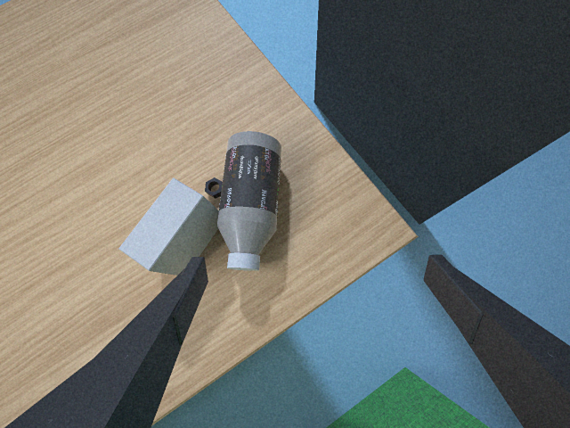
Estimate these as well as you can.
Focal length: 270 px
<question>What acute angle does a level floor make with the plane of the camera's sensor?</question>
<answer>~17°</answer>
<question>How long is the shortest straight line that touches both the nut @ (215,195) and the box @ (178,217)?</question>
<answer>~0.012 m</answer>
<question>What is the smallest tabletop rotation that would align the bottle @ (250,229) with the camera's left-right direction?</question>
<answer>~87°</answer>
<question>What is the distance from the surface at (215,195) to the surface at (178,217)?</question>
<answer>~0.076 m</answer>
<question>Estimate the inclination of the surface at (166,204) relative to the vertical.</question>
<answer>~90°</answer>
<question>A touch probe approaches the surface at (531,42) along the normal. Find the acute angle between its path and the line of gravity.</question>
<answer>~90°</answer>
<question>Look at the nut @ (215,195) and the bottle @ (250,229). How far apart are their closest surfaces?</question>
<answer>~0.012 m</answer>
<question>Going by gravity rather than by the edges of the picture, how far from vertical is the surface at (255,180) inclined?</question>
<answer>~71°</answer>
